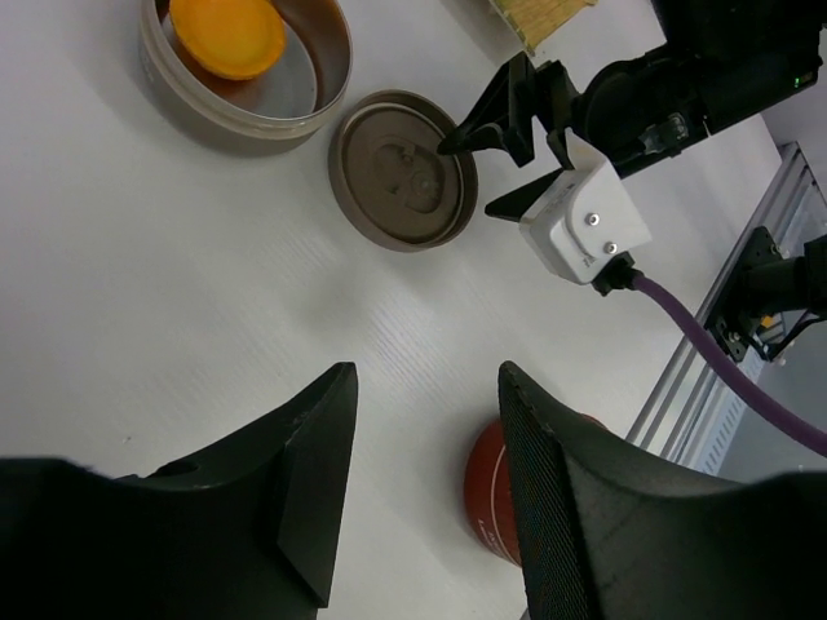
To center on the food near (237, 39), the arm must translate left.
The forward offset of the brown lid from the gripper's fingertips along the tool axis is 22.3cm.
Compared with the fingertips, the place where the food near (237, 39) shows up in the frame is higher.
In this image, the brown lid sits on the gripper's left.
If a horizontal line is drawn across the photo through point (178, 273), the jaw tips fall below it.
